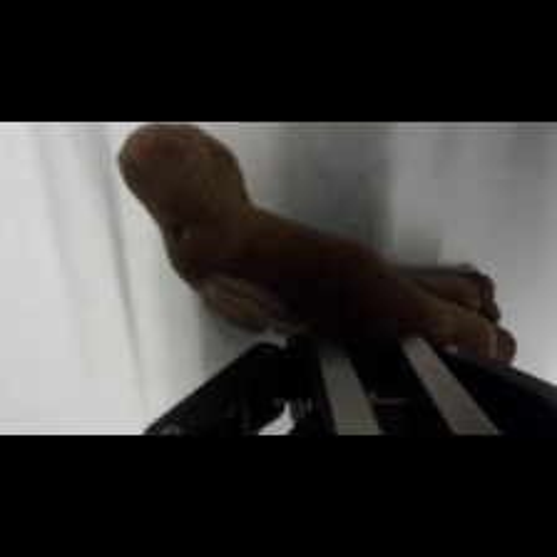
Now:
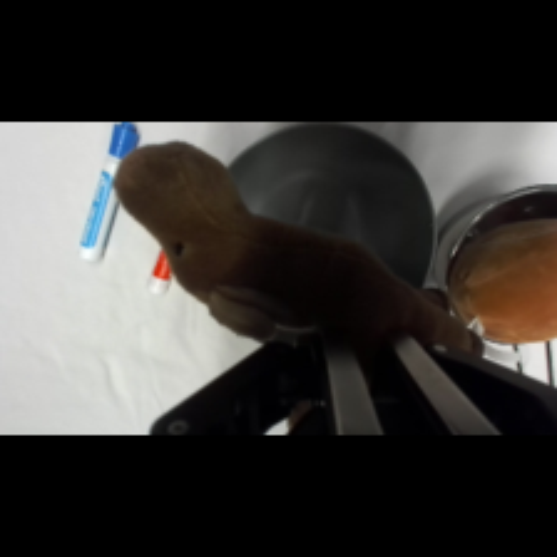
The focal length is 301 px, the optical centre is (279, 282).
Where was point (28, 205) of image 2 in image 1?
out of view
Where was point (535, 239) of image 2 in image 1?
out of view
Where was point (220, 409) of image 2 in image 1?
on the gripper
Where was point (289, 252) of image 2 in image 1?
moved
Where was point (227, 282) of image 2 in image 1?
moved
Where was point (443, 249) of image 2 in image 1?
out of view
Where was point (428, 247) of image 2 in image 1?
out of view
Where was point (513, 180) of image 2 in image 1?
out of view
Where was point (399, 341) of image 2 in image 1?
on the gripper
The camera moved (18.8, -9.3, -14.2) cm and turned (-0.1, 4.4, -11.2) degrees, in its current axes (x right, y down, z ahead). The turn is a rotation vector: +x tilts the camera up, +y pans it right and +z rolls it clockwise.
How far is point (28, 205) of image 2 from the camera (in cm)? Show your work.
Match in image 1: out of view, so can't triangulate
Depth by eye ≈ 27.2 cm
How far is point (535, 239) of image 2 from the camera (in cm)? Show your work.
Match in image 1: out of view, so can't triangulate
Depth by eye ≈ 20.3 cm
